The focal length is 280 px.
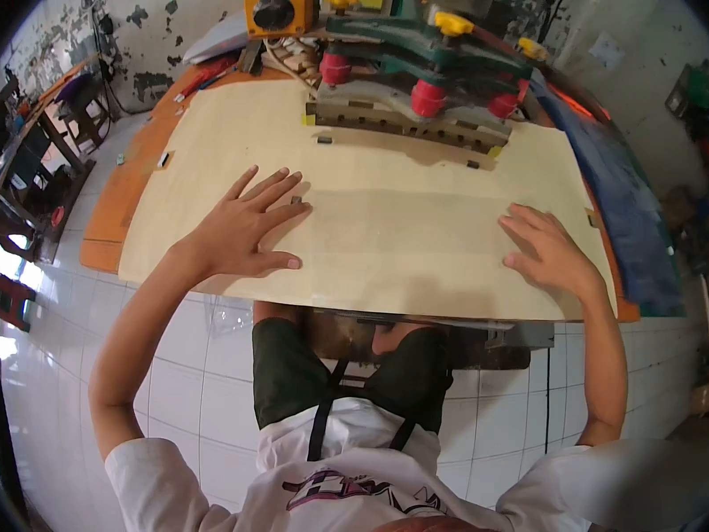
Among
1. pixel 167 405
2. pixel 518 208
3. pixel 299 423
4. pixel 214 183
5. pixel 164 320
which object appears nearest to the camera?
pixel 164 320

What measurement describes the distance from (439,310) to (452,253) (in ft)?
0.271

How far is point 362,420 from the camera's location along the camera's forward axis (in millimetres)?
432

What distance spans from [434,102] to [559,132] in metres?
0.502

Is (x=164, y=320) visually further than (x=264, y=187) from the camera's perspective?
No

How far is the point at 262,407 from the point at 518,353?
49.11 inches

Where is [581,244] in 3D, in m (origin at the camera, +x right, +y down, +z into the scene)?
(0.423, -0.045, 0.383)

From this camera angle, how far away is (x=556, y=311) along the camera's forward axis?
343mm

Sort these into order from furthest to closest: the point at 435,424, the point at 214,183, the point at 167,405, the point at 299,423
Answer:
the point at 167,405 > the point at 435,424 > the point at 299,423 > the point at 214,183

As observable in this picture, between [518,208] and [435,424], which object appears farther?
[435,424]

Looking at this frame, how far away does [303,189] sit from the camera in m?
0.380

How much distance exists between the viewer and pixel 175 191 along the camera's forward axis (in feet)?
1.257

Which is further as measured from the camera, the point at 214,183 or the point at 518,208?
the point at 214,183

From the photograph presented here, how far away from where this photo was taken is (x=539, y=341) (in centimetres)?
101.7

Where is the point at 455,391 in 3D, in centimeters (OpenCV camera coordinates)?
(46.5, 58.4, 112.2)

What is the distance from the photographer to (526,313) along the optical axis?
339mm

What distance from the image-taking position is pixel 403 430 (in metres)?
0.422

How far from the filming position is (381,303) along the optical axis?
0.325 m

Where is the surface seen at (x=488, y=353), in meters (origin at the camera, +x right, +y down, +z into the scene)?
(0.641, 0.417, 1.159)

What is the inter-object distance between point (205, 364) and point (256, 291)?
3.334 feet

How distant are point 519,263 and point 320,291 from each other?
0.271m

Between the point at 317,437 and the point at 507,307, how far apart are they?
381mm

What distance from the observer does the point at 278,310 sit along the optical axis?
23.65 inches
